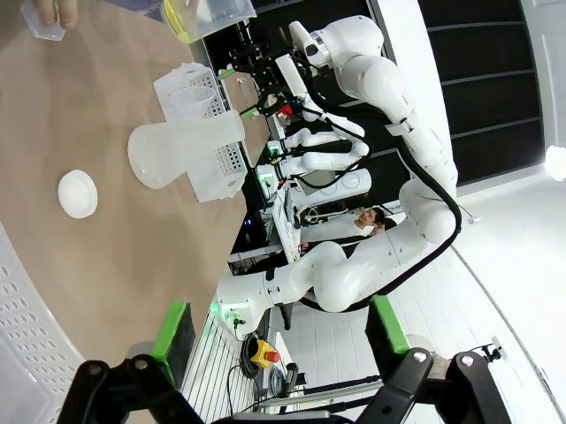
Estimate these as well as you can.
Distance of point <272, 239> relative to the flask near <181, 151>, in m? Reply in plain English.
The distance from the flask near <181, 151> to point <272, 239> is 1.79 m.
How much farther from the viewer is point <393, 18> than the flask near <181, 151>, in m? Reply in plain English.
The distance from the camera to point <393, 18> exceeds that to the flask near <181, 151> by 2.92 m.
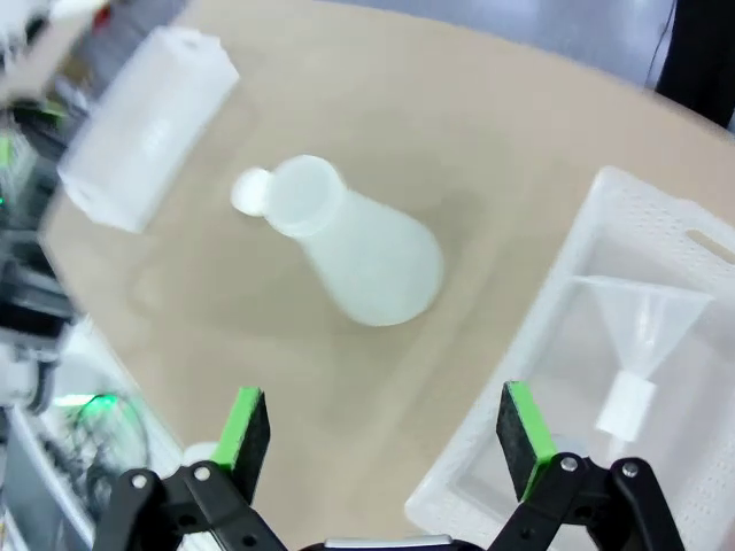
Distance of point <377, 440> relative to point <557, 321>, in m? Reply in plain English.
The distance from point <557, 321> to point <377, 440> is 0.18 m.
